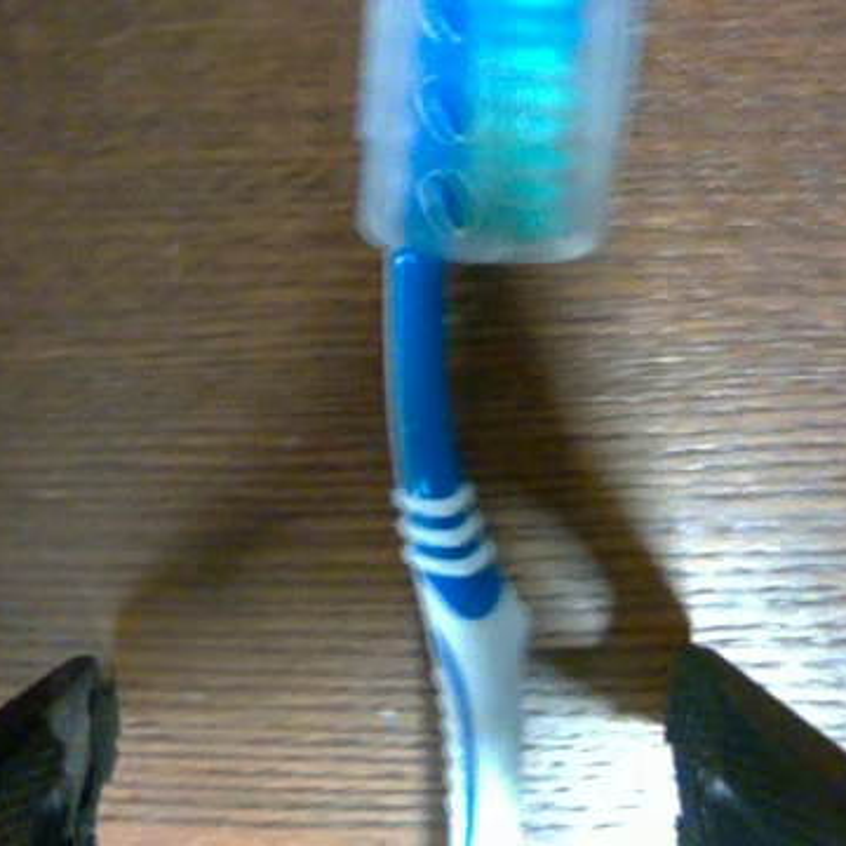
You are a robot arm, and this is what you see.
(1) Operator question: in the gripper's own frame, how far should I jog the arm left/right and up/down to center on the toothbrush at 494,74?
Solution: 0.013 metres right; 0.071 metres up.
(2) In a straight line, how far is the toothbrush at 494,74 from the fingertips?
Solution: 0.073 metres.
